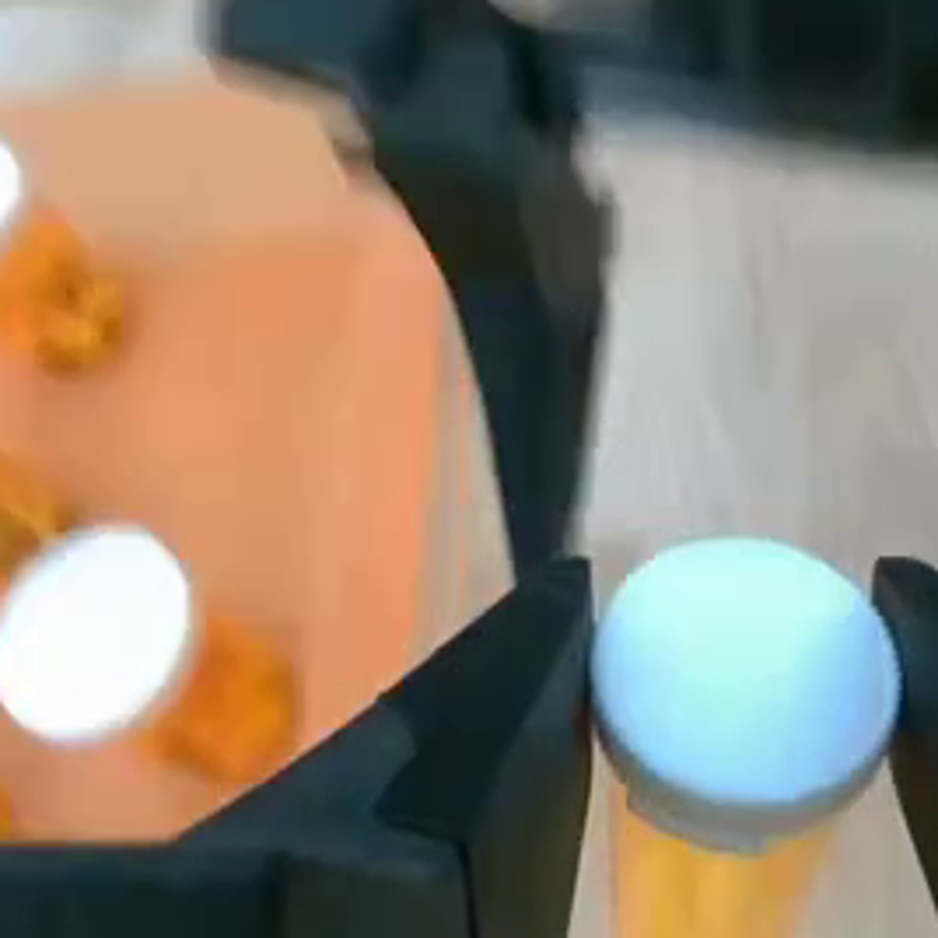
The physical width of the round white cap @ (x=92, y=614) comes out to 4.5 centimetres.
